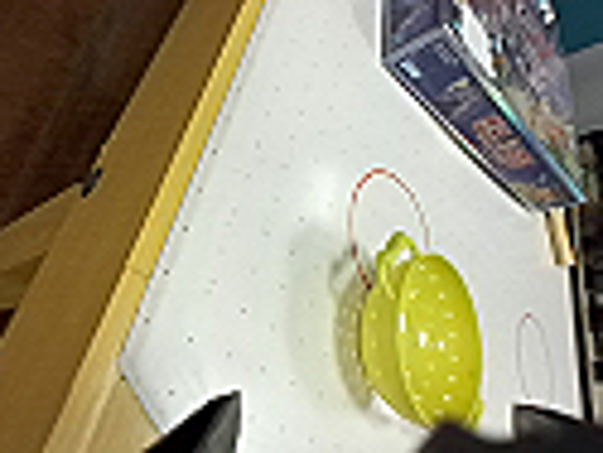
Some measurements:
<question>I need the actual distance from the dotted bowl located at (426,344) to the spot at pixel (470,31), not the on-screen one. In centimeters, please. Round it. Answer in JSON.</question>
<answer>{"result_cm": 31}</answer>
<question>Work out how far the dotted bowl located at (426,344) is from the camera's viewpoint. In centimeters, please. Round it. Answer in JSON.</question>
<answer>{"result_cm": 35}</answer>
<question>How far is the spot at pixel (291,310) from where the picture was taken in centimeters? Round it. Answer in JSON.</question>
<answer>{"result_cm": 28}</answer>
<question>How long would a straight line from the spot at pixel (557,156) to the spot at pixel (388,344) be in centimeters? Round it. Answer in JSON.</question>
<answer>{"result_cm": 45}</answer>
